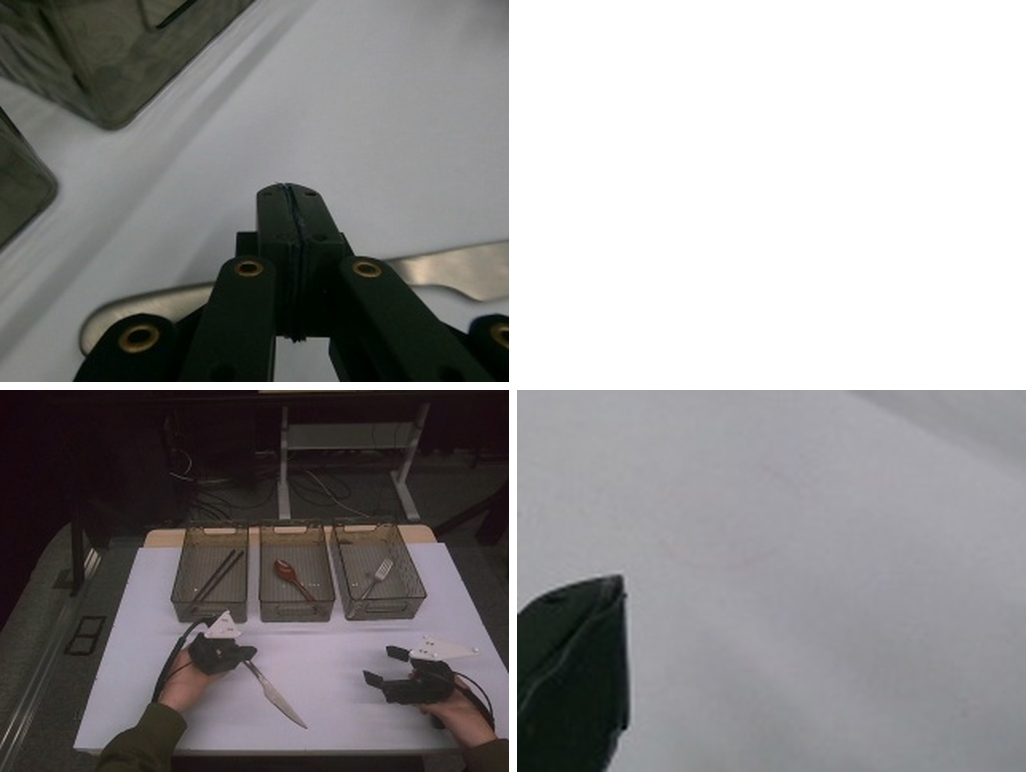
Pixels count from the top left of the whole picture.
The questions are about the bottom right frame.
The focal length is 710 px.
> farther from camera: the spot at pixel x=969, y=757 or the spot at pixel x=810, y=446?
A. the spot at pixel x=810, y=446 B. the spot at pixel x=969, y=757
A. the spot at pixel x=810, y=446
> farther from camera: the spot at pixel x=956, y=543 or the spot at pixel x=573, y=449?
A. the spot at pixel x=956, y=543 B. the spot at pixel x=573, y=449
B. the spot at pixel x=573, y=449
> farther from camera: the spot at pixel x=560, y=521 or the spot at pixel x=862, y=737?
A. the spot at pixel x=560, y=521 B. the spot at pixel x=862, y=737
A. the spot at pixel x=560, y=521
